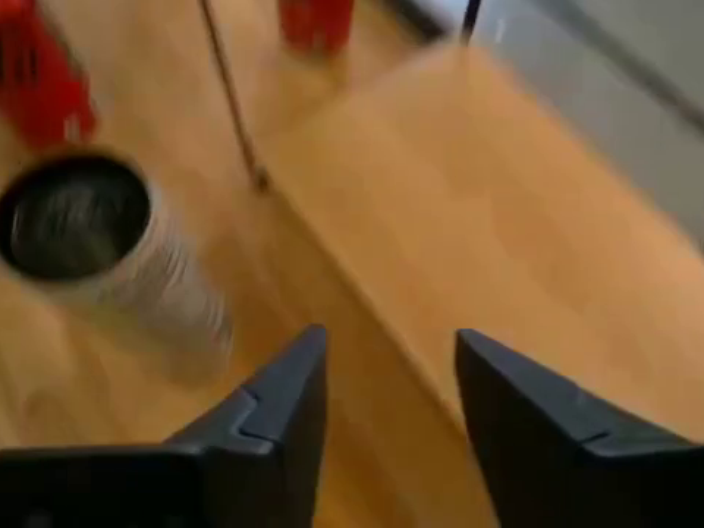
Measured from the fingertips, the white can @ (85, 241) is 4.7 inches away.
